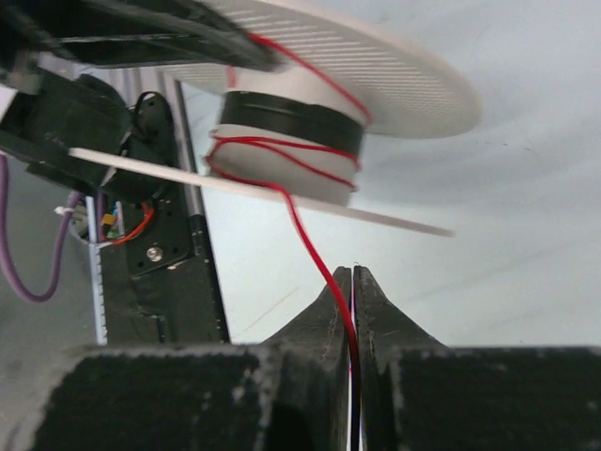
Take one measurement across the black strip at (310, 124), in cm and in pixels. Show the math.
Physical size ≈ 7.2 cm
Opposite edges: (224, 103), (363, 137)
Size in pixels = √((363 − 224)² + (137 − 103)²) = 143 px
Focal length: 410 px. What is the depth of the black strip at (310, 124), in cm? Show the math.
Distance = focal length × physical size / size in pixels = 410 × 7.2 / 143 = 20.6 cm
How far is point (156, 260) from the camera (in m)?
0.393
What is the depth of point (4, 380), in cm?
40.5
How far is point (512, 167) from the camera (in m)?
0.349
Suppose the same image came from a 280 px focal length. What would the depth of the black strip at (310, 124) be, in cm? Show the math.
Distance = focal length × physical size / size in pixels = 280 × 7.2 / 143 = 14.1 cm
